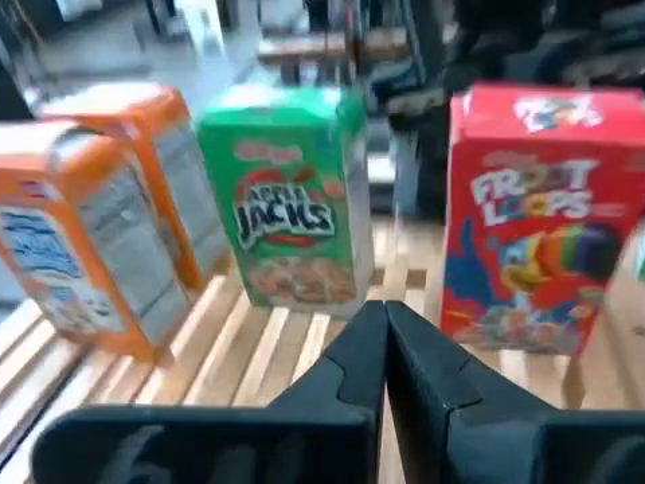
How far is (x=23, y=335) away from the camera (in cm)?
28.6

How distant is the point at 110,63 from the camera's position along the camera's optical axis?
15.341ft

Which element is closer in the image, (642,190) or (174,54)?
(642,190)

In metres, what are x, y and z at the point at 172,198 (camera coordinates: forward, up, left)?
(0.258, 0.025, 0.086)

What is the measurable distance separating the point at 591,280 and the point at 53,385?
283 millimetres

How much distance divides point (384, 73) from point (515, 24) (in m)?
0.09

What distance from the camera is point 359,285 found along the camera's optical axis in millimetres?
249

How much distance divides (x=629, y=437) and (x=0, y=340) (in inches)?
13.54

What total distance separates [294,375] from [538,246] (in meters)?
0.14

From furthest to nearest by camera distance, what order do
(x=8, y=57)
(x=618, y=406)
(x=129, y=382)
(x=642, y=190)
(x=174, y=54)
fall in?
(x=174, y=54) → (x=8, y=57) → (x=129, y=382) → (x=618, y=406) → (x=642, y=190)

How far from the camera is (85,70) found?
4.58 meters

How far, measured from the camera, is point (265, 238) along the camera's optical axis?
239 millimetres

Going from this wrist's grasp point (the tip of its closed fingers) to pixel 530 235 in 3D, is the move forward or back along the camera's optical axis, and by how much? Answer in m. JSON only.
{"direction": "forward", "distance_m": 0.067}

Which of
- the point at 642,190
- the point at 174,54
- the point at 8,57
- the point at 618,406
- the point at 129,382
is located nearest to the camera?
the point at 642,190

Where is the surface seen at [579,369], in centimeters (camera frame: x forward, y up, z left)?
(20.7, -6.3, -12.8)

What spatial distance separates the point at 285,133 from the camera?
19.6cm

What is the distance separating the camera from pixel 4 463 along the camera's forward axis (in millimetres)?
218

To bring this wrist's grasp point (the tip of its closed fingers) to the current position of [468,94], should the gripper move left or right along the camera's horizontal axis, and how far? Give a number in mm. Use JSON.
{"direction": "right", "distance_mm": 43}

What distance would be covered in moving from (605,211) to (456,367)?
0.13 m

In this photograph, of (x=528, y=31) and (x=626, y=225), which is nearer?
(x=626, y=225)

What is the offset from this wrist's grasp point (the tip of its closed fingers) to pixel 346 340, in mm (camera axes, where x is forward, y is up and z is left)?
(-29, 2, 12)

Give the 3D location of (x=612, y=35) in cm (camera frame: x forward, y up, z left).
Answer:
(24.2, 12.0, -16.8)

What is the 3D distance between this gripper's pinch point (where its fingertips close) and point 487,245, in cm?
9.4

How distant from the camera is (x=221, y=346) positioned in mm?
254

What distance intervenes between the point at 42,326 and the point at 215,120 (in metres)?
0.19

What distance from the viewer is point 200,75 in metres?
3.98

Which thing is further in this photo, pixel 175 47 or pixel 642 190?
pixel 175 47
